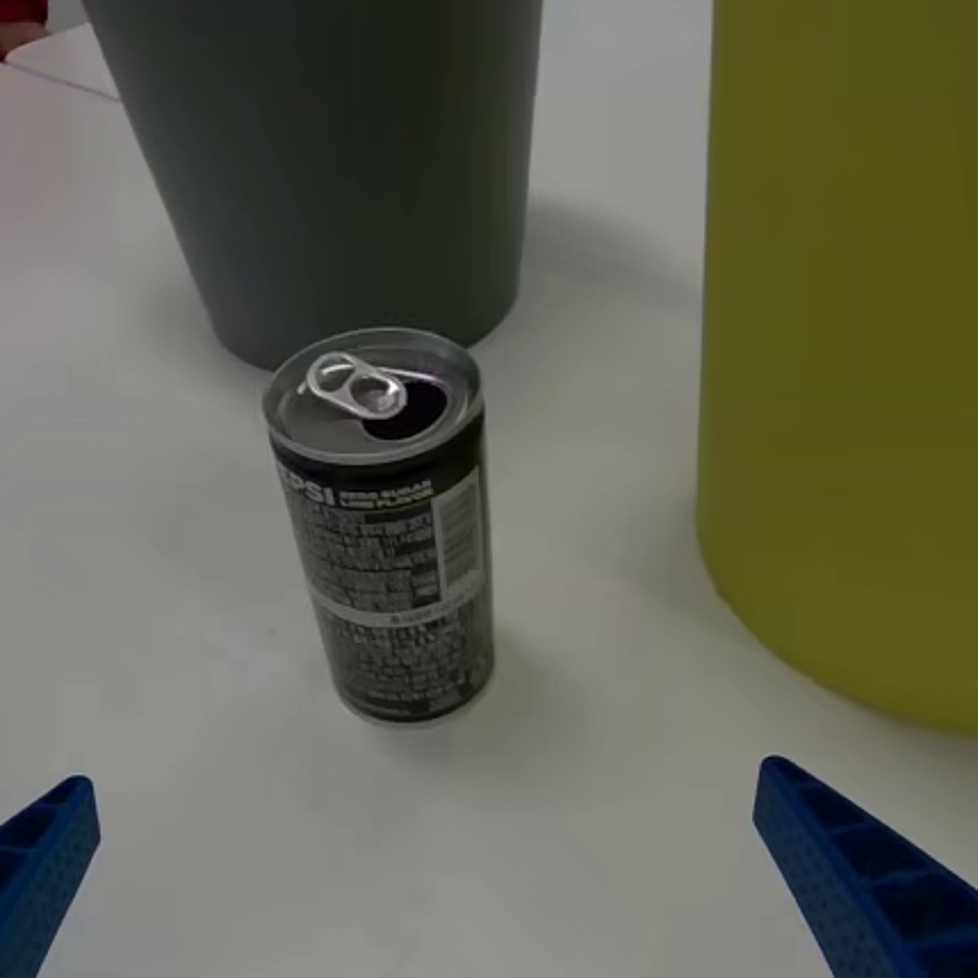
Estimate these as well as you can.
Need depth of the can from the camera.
7.8in
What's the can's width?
1.9in
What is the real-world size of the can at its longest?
4.4in
